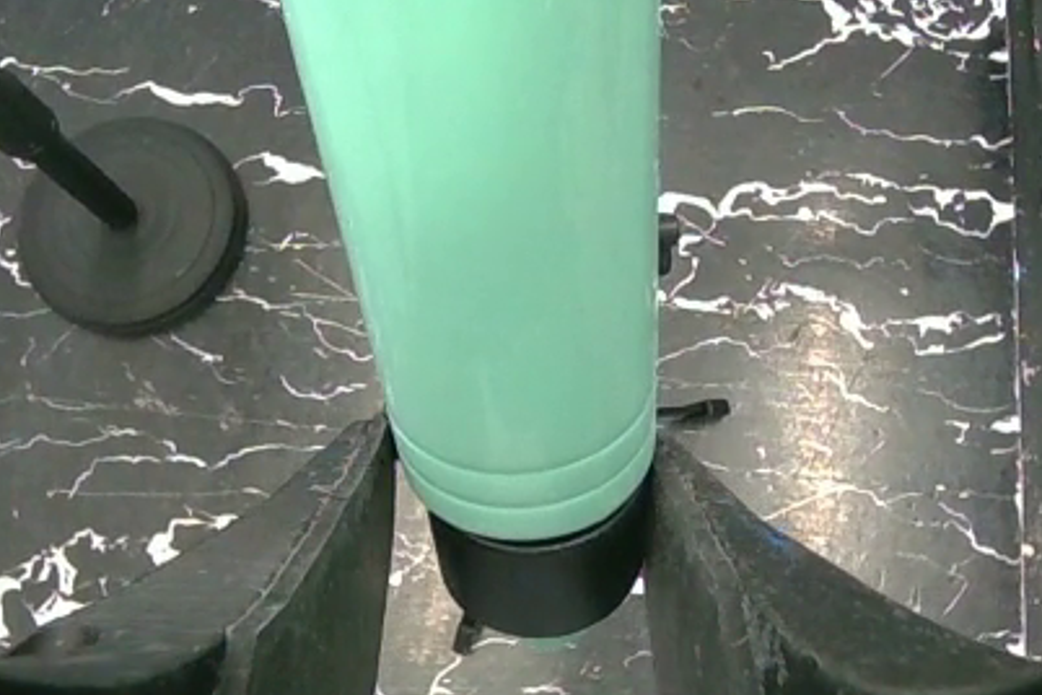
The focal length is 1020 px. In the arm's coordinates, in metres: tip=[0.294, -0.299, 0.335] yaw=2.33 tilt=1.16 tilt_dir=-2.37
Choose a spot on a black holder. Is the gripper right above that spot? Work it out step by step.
Black holder: pixel (130, 226)
Where the gripper would land: (517, 456)
Gap right in the image: about -0.195 m
Gap up in the image: about 0.156 m
Image right, in the arm's axes = (cos(yaw), sin(yaw)) = (cos(2.33), sin(2.33)) = (-0.688, 0.725)
Image up, in the arm's axes = (-sin(yaw), cos(yaw)) = (-0.725, -0.688)
Move = gap right * image right + gap up * image up = -0.195 * (-0.688, 0.725) + 0.156 * (-0.725, -0.688) = (0.021, -0.249) m
Goal = tip + move = (0.294, -0.299) + (0.021, -0.249) = (0.315, -0.548) m
Distance to move = sqrt(0.021^2 + (-0.249)^2) = 0.250 m
Lined up (within 0.02 m)? 0.250 >= 0.02, so no
